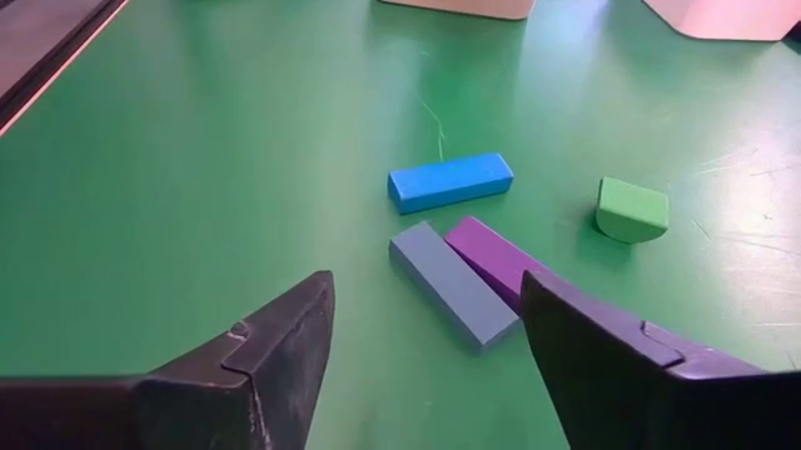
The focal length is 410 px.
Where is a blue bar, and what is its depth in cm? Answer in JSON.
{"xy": [452, 181], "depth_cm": 24.9}
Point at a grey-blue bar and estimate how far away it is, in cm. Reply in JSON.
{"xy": [453, 284], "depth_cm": 20.2}
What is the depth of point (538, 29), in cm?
43.3
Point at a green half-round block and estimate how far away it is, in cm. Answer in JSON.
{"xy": [632, 208], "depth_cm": 23.3}
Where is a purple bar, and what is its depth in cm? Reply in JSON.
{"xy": [498, 259], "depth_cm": 21.2}
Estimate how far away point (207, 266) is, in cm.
21.7
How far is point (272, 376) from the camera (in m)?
0.063
